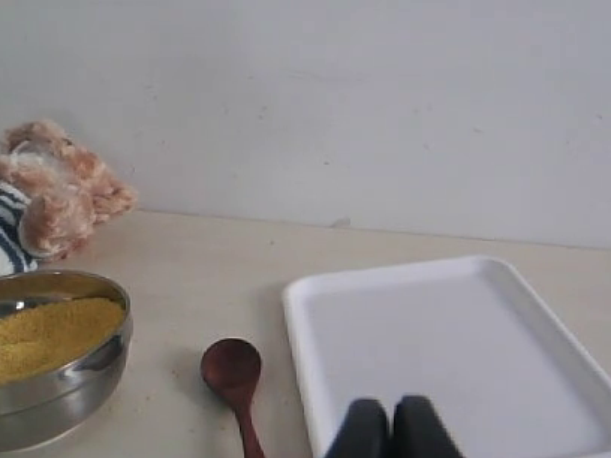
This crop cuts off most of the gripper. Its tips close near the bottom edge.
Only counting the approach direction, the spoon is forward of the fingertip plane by 346 mm.
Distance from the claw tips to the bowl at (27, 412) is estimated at 353 mm.
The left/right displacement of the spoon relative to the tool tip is 108 mm left.
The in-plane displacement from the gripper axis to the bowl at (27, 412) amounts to 197 mm left and 151 mm down.
